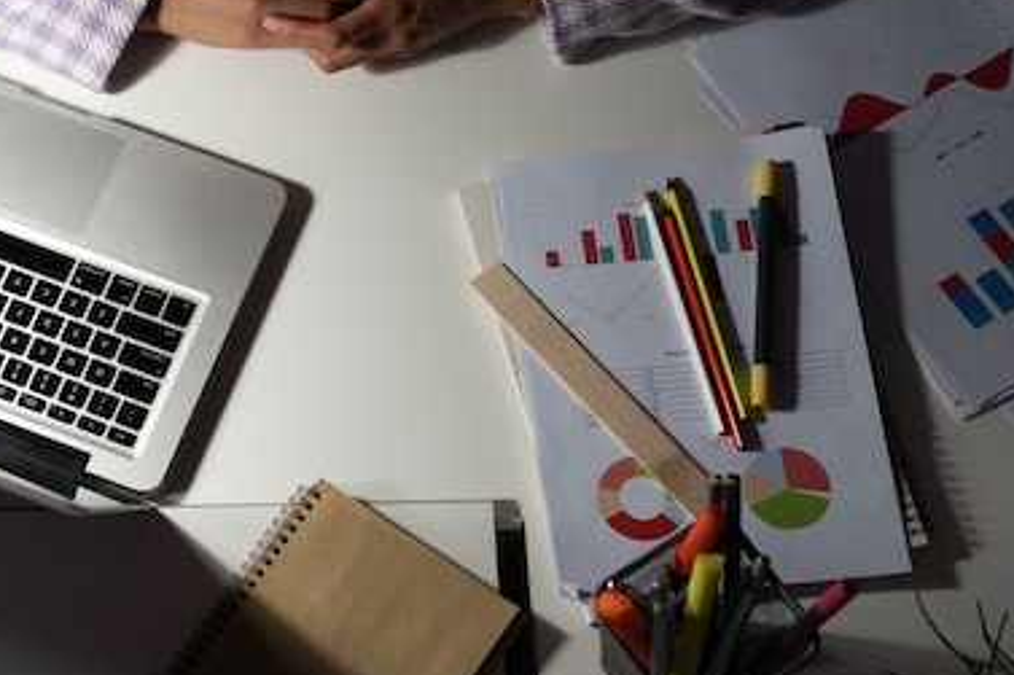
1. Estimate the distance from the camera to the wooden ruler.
1.47 metres
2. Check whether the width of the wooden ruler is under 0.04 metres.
yes
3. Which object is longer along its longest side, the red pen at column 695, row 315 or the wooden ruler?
the wooden ruler
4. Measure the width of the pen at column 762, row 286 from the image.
0.01 metres
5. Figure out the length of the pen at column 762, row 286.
0.15 metres
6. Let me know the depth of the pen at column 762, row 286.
1.48 metres
